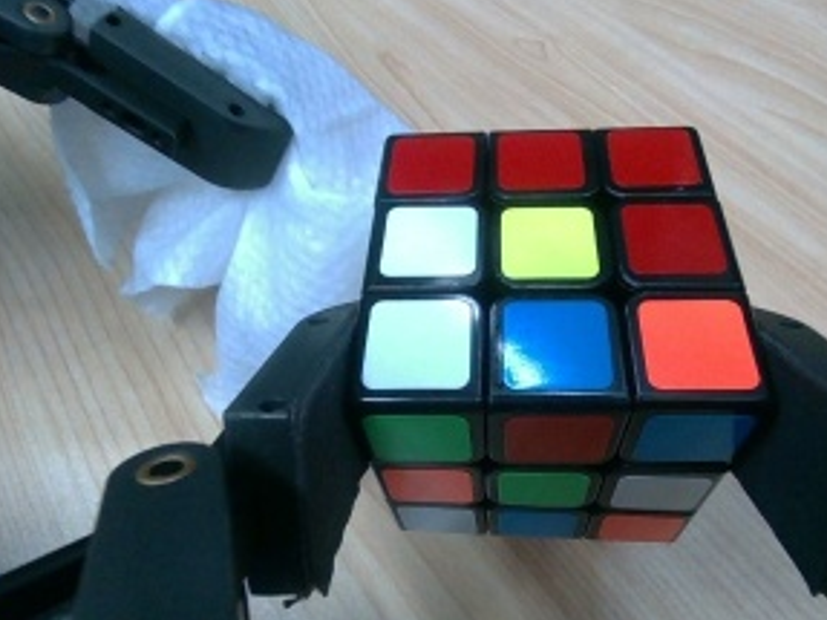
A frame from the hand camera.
Input: For a 30 millimetres opening, is the multicoloured puzzle cube seen at (563, 393) narrow enough?
A: No
B: Yes
Output: A
Input: What distance is there between the multicoloured puzzle cube seen at (563, 393) and the tissue seen at (269, 243)?
A: 245 millimetres
B: 94 millimetres
C: 152 millimetres
Output: B
Input: The tissue seen at (269, 243) or the multicoloured puzzle cube seen at (563, 393), farther from camera?
A: the multicoloured puzzle cube
B: the tissue
Output: B
